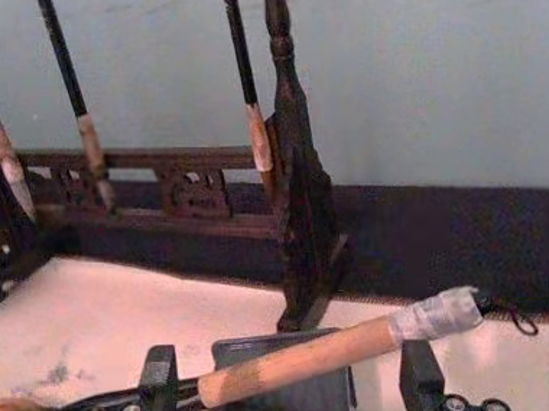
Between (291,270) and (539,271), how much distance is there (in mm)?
158

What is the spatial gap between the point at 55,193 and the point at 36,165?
25mm

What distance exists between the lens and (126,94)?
0.566m

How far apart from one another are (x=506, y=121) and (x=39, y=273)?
0.389m

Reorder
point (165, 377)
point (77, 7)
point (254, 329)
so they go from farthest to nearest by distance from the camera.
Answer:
1. point (77, 7)
2. point (254, 329)
3. point (165, 377)

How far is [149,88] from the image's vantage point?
55.1 centimetres

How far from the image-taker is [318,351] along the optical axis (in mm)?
217

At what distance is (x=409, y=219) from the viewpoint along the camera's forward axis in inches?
16.99

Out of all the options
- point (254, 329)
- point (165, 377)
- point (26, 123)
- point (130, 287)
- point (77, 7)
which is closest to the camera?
point (165, 377)

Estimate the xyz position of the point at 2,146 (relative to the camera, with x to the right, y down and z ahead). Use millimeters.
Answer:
(-192, -42, 395)

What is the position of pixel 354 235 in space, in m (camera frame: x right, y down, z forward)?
(0.060, 0.022, 0.428)

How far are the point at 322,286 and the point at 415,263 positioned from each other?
0.073 m

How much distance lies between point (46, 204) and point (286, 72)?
0.759 feet

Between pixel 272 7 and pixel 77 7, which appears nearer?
pixel 272 7

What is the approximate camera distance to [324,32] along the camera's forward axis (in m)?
0.452

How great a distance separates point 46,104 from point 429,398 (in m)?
0.576

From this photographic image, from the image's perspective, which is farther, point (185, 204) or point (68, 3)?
point (68, 3)

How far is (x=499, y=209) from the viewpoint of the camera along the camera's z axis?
0.419m

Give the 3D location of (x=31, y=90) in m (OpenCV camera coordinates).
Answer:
(-0.269, -0.128, 0.617)

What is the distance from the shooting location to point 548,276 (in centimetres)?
34.6

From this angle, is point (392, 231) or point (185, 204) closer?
point (185, 204)

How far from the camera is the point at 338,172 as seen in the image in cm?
51.1

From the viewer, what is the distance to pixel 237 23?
0.279 m
